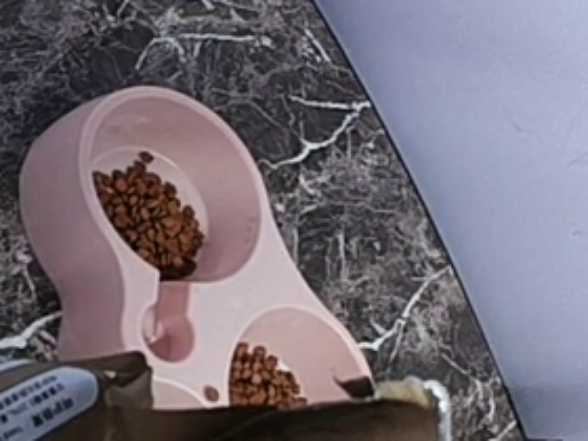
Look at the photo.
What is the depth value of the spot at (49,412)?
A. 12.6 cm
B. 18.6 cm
B

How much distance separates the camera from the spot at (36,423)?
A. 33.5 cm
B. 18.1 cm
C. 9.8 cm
B

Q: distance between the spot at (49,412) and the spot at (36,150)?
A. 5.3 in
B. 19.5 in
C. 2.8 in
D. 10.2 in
D

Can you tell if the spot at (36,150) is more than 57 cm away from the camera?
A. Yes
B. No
B

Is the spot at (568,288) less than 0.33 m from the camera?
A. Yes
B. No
B

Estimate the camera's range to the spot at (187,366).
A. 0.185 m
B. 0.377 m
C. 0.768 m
B

